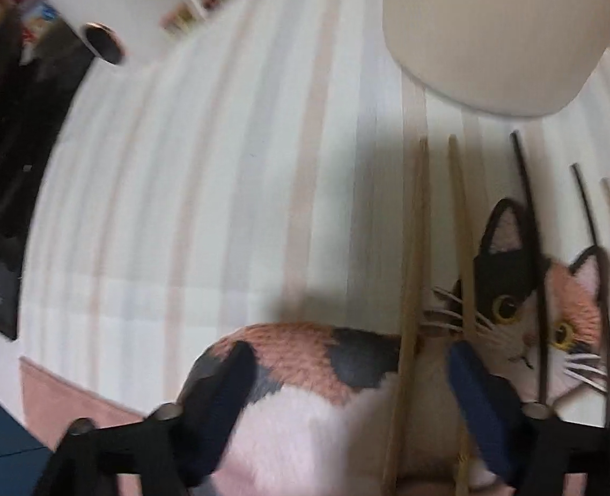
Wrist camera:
Input: I want to know how far the ribbed cream plastic utensil holder at pixel <499, 0> is from the camera. Reply in plain English.
Output: It's about 8.3 cm away.
Input: I want the one farther from the camera, the point at <425, 344> or the point at <115, 411>. Reply in plain English.
Output: The point at <115, 411> is the farther one.
Input: how far away is the point at <210, 417> from the camera in this shot
Reply in plain English.
Output: About 7.1 cm from the camera.
